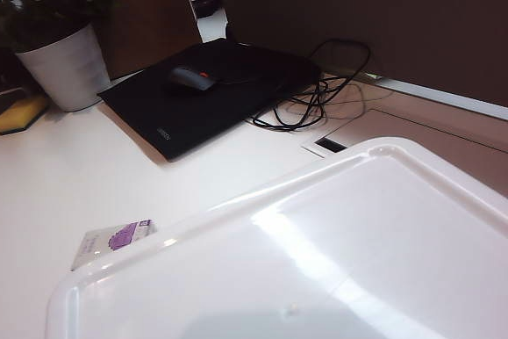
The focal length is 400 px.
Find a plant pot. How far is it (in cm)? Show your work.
Position in the image: (67, 66)
Edges: (54, 42), (81, 108)
Size in the image = sqrt((81 - 54)^2 + (108 - 42)^2) = 71 px
Actual size: about 13.1 cm
Depth = focal length * actual size / size in the image = 400 * 13.1 / 71 = 73.8 cm
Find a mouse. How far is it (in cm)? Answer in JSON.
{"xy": [183, 75], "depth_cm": 65.1}
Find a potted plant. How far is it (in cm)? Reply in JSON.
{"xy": [48, 32], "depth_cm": 72.4}
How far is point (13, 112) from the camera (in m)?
0.830
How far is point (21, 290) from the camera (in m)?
0.427
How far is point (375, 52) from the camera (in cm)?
50.2
